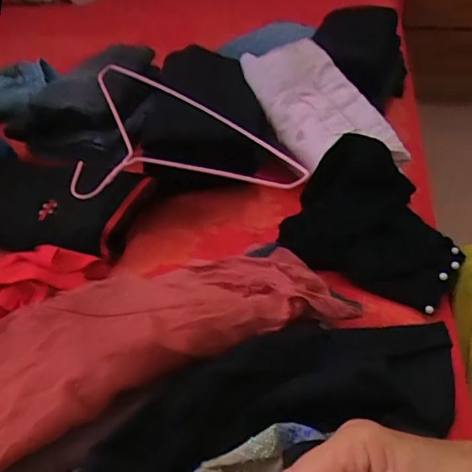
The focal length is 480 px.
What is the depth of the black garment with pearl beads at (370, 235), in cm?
58.1
